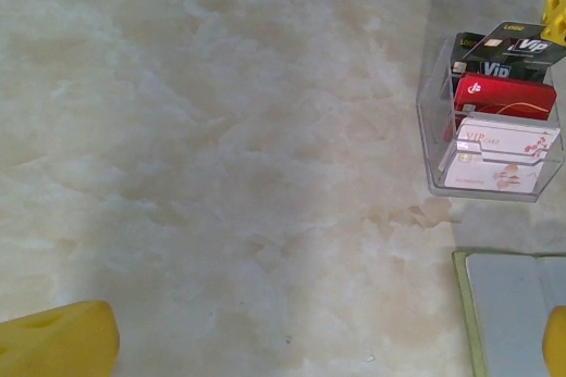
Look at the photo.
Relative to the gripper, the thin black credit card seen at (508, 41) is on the right.
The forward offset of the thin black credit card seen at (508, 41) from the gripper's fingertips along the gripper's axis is 26.6 cm.
